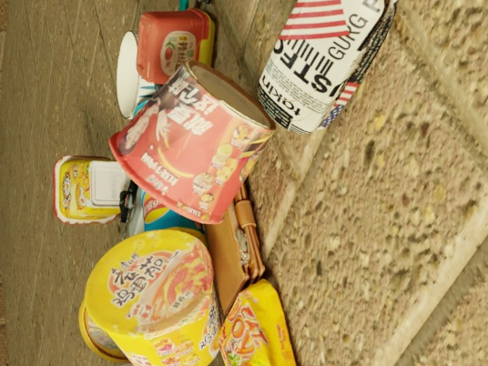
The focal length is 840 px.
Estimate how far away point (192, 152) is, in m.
0.747
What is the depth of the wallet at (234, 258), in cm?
87.3
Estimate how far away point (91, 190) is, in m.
1.304
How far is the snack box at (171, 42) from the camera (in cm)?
98.8
